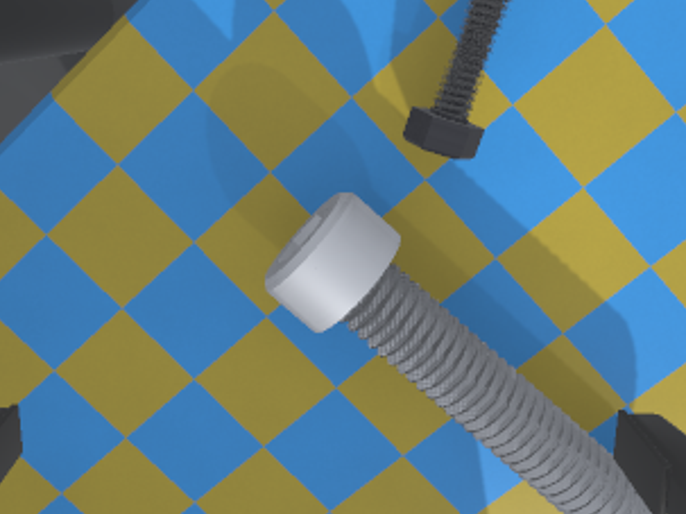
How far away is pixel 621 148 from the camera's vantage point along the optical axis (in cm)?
15.9

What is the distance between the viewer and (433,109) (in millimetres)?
150

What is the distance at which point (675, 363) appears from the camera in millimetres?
172

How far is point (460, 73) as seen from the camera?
0.485 ft

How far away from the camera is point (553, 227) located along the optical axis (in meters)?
0.164

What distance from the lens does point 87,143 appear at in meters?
0.161

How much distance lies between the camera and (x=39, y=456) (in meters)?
0.182
